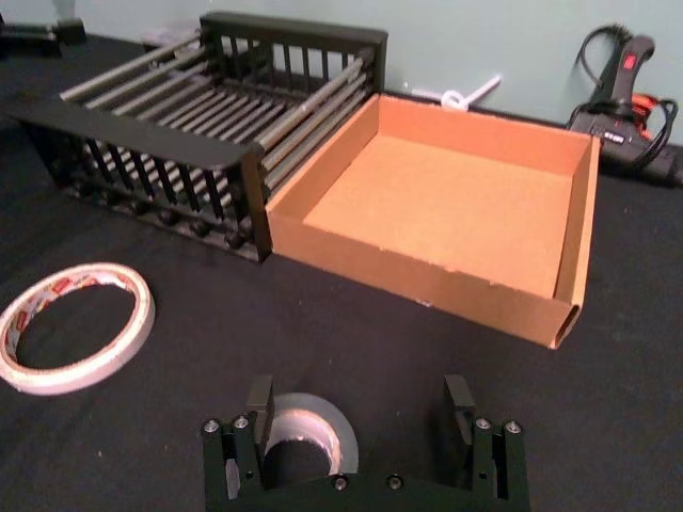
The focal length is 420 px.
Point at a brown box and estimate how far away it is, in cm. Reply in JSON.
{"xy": [459, 212], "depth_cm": 33.7}
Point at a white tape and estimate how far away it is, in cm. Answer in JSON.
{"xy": [77, 376], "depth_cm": 23.0}
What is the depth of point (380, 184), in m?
0.368
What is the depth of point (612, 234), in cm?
31.5
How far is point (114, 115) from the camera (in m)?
0.284
